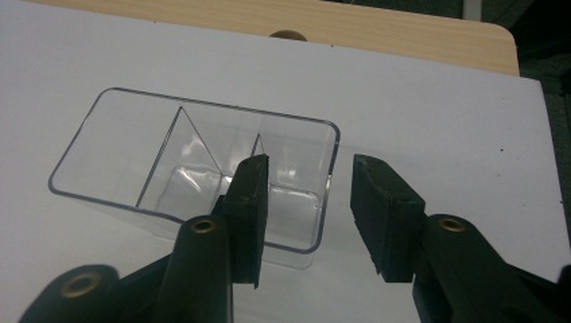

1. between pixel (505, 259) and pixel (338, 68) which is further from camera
Pixel (338, 68)
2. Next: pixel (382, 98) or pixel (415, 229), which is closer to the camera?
Pixel (415, 229)
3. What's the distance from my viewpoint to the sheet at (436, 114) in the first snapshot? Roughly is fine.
Approx. 26 cm
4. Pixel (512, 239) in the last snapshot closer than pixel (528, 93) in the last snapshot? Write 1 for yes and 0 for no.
1
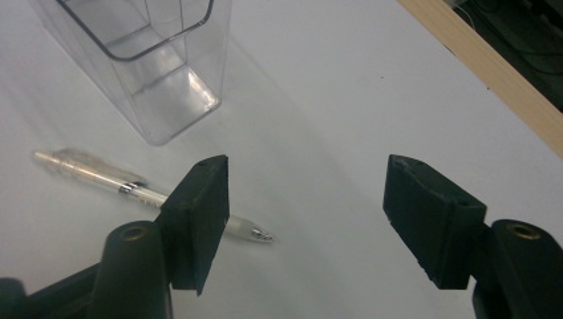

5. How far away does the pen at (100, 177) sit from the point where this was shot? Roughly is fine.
Approx. 17 cm
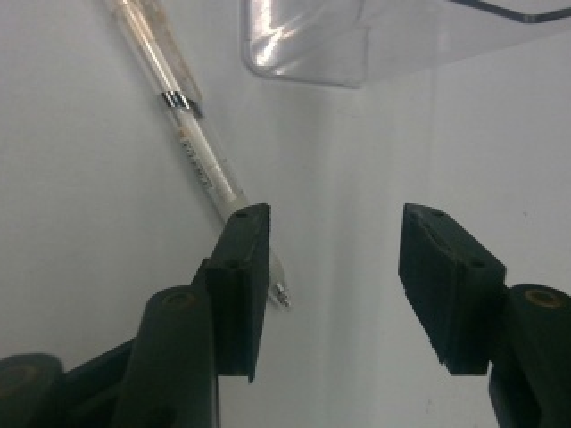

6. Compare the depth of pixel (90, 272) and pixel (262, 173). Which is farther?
Pixel (262, 173)
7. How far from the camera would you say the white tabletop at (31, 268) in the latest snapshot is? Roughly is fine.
Approx. 13 cm
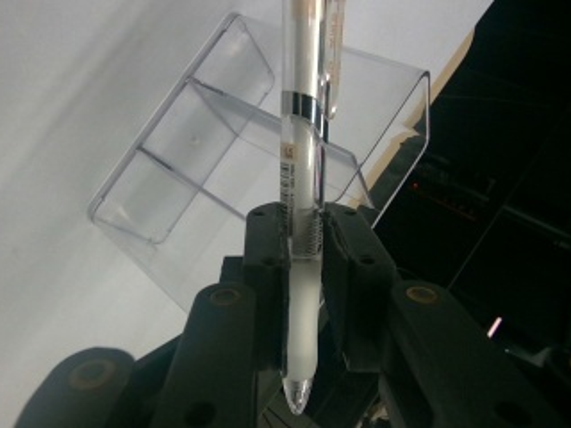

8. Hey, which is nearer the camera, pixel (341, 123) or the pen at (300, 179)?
The pen at (300, 179)
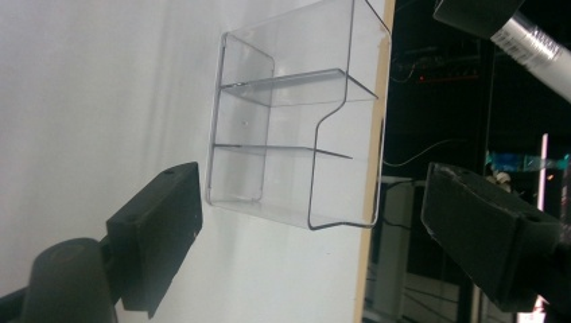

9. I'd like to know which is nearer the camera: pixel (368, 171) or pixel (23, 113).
Pixel (23, 113)
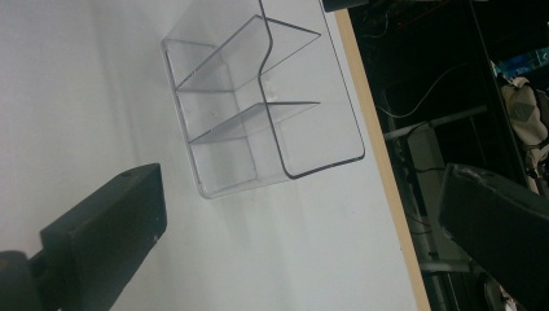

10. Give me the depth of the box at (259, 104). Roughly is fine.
Approx. 15 cm
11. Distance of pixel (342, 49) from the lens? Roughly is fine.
Approx. 42 cm
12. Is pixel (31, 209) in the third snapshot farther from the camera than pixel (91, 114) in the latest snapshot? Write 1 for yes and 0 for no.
0
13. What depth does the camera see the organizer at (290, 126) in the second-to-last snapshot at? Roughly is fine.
Approx. 16 cm
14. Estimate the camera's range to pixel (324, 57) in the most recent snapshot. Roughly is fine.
Approx. 18 cm
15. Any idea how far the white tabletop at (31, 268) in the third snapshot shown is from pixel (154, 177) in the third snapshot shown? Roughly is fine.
Approx. 5 cm
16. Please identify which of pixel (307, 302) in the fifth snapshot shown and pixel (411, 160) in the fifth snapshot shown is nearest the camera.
Pixel (307, 302) in the fifth snapshot shown
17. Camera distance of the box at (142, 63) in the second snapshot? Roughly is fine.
Approx. 12 cm
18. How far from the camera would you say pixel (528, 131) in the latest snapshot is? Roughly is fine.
Approx. 88 cm
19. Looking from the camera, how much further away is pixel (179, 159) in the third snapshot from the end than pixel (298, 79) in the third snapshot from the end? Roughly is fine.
Approx. 13 cm
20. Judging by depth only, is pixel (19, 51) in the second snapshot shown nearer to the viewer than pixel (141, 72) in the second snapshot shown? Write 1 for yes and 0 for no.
0
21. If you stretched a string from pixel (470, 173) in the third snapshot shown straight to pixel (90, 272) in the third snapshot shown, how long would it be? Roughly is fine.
Approx. 19 cm
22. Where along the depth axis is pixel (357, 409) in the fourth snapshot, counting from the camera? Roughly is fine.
Approx. 113 cm
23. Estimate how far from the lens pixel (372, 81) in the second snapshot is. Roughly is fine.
Approx. 25 cm
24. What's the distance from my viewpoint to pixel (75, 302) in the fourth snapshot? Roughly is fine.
Approx. 20 cm
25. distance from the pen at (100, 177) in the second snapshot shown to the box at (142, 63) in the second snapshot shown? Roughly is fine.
Approx. 9 cm
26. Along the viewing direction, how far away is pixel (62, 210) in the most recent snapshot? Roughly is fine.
Approx. 15 cm
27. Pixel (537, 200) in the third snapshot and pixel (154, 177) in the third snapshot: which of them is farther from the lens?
Pixel (537, 200) in the third snapshot
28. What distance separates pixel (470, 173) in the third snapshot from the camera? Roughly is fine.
Approx. 21 cm
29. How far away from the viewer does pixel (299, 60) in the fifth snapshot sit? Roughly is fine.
Approx. 17 cm
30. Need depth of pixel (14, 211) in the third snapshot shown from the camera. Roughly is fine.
Approx. 12 cm
